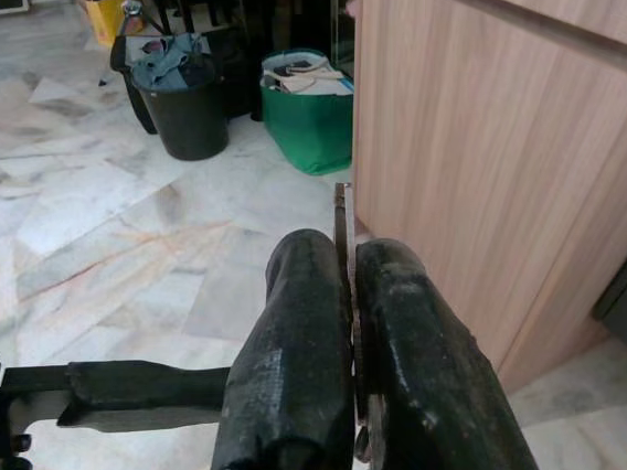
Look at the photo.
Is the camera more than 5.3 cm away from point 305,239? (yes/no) yes
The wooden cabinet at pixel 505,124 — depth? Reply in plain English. The depth of the wooden cabinet at pixel 505,124 is 60.4 cm.
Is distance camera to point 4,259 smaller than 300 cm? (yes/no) yes
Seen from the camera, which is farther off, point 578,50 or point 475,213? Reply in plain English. Comparing how far point 578,50 and point 475,213 are from the camera, the farther is point 475,213.
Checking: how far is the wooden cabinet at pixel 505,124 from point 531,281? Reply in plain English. Measured point to point, the wooden cabinet at pixel 505,124 and point 531,281 are 24.0 cm apart.
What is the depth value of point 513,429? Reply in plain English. The depth of point 513,429 is 6.1 cm.
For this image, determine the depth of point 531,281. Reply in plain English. In camera coordinates, point 531,281 has a depth of 66.5 cm.
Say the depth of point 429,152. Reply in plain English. Measured from the camera, point 429,152 is 79.6 cm away.
